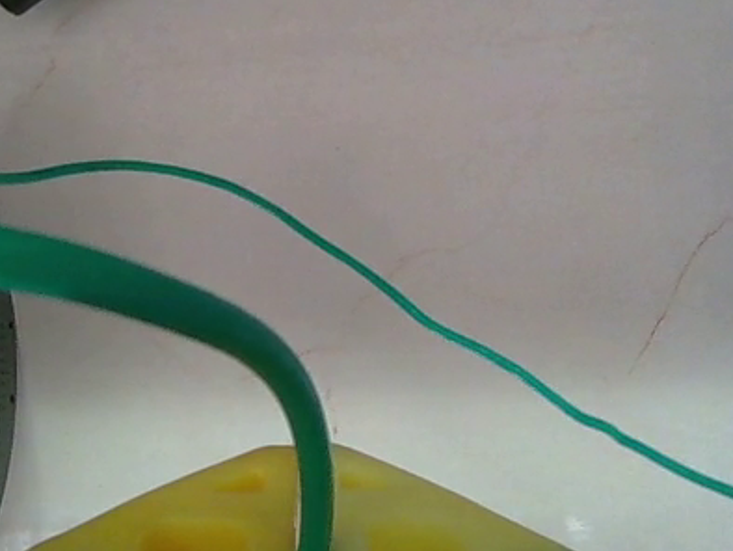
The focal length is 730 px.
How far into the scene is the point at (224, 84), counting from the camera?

28.5 centimetres.

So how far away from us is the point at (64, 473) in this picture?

30.6 centimetres.

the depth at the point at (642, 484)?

31.9 centimetres.

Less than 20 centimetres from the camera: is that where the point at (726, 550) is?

No.

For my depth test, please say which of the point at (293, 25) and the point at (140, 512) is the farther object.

The point at (293, 25).

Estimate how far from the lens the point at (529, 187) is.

29.8 centimetres.

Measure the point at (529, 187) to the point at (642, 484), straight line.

13.2 centimetres.

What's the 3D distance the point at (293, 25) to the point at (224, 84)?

3.6 centimetres.

